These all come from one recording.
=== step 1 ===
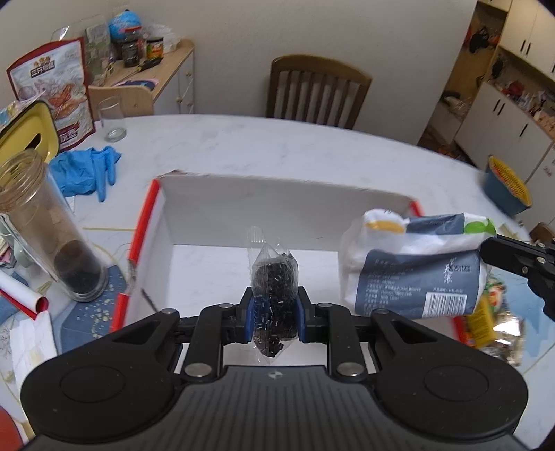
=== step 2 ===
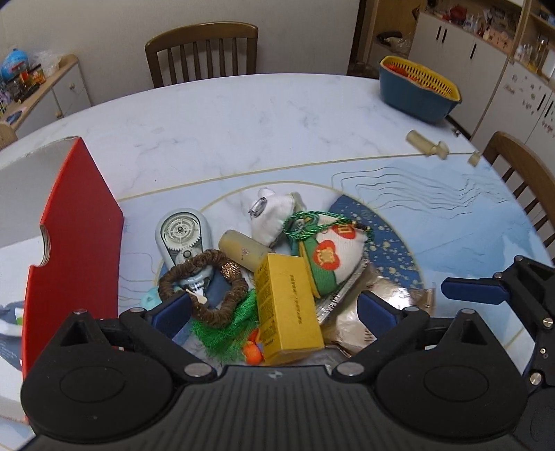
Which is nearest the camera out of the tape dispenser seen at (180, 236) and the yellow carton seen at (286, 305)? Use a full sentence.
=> Between the yellow carton seen at (286, 305) and the tape dispenser seen at (180, 236), the nearer to the camera turns out to be the yellow carton.
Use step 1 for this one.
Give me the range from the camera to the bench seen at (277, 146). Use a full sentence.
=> The bench seen at (277, 146) is at a depth of 0.465 metres.
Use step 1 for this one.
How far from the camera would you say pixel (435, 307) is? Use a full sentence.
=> The distance from the camera to pixel (435, 307) is 0.142 metres.
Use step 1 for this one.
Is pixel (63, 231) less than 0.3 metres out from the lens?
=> yes
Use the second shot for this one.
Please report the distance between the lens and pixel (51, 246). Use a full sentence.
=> The depth of pixel (51, 246) is 0.115 metres.
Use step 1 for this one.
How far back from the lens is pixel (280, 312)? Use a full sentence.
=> Seen from the camera, pixel (280, 312) lies at a depth of 0.127 metres.
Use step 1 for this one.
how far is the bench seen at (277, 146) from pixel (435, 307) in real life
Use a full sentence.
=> The distance of pixel (435, 307) from the bench seen at (277, 146) is about 0.398 metres.
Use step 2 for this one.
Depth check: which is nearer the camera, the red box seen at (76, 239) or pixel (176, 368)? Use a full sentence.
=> Between the red box seen at (76, 239) and pixel (176, 368), the one more in the foreground is pixel (176, 368).
